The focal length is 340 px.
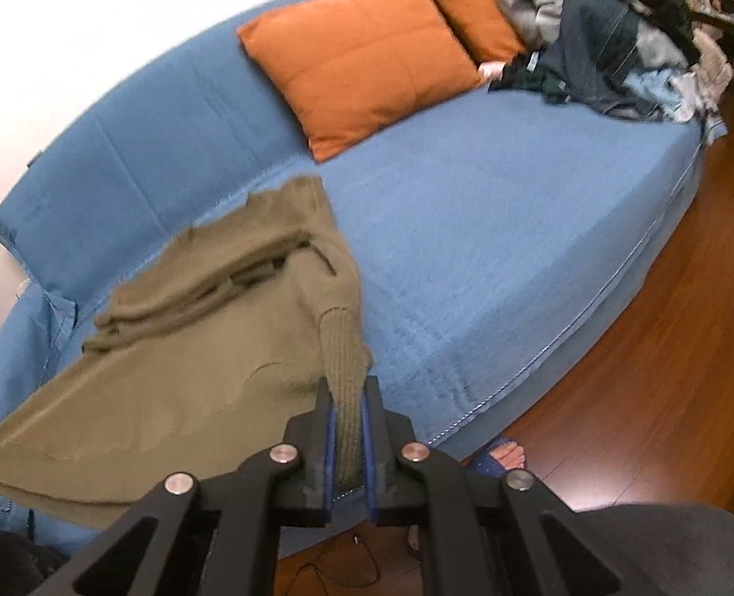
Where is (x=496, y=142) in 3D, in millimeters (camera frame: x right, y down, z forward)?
(227, -266, 503)

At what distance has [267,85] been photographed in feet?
2.168

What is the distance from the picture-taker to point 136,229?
667mm

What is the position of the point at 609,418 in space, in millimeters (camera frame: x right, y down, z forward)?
(505, 246, 526)

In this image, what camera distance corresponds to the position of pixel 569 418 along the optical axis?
0.566 meters

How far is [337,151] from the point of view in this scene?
0.673 meters

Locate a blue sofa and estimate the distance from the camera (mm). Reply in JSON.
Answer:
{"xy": [481, 259], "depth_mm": 338}

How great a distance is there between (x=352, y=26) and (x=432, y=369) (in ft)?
2.389

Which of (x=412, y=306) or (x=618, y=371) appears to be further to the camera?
(x=618, y=371)

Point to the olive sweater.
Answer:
(187, 358)

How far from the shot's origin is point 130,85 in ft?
1.705

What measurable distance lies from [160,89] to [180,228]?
1.169ft

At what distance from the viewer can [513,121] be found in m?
0.540

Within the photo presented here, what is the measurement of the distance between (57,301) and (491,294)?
0.983 metres

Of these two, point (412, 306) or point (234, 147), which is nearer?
point (412, 306)

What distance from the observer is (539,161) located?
42.2 cm

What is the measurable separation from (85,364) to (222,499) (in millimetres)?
469

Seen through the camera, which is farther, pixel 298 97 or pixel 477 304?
pixel 298 97

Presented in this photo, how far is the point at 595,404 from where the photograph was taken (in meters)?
0.557
